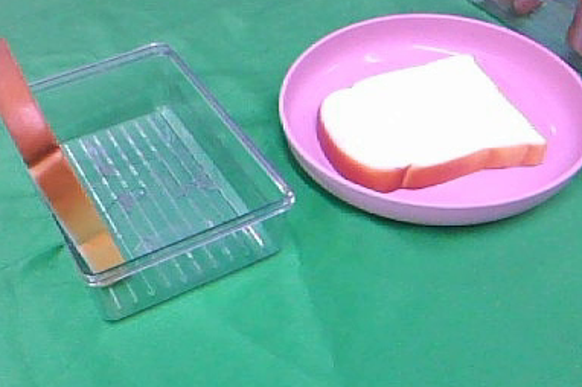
1. How far should the bread slice at (425,125) move left/right, up/down and forward/back, in the camera's frame, to reach where the plate at (530,73) is?
8.7 cm right, 4.5 cm up, 4.3 cm forward
2. With fingers that open to 9.1 cm, is the bread slice too wide for the gripper to close around it? Answer yes or no.
yes
